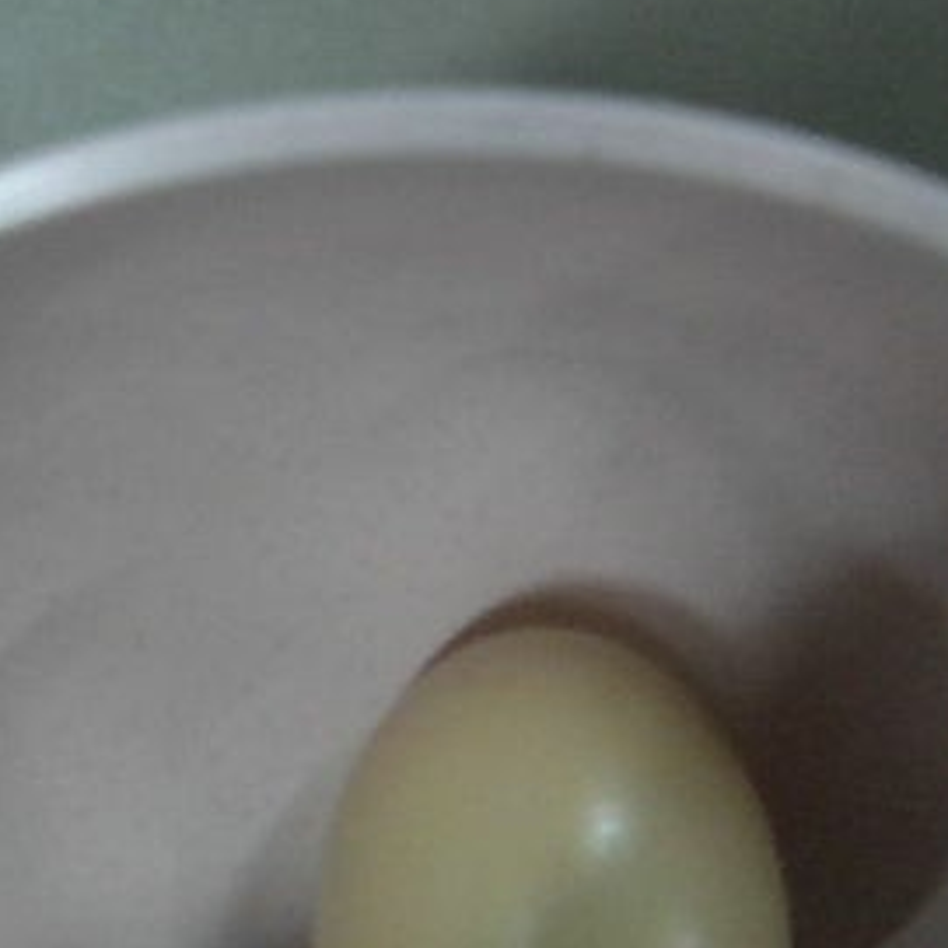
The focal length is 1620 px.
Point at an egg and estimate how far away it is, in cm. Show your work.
Position in the image: (550, 918)
Edges: (316, 941), (788, 941)
Apparent size = 788 - 316 = 472 px
True size: about 4.2 cm
Depth = focal length * true size / apparent size = 1620 * 4.2 / 472 = 14.4 cm
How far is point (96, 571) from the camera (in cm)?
15.0
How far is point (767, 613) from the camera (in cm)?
14.8
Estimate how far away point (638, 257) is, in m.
0.102
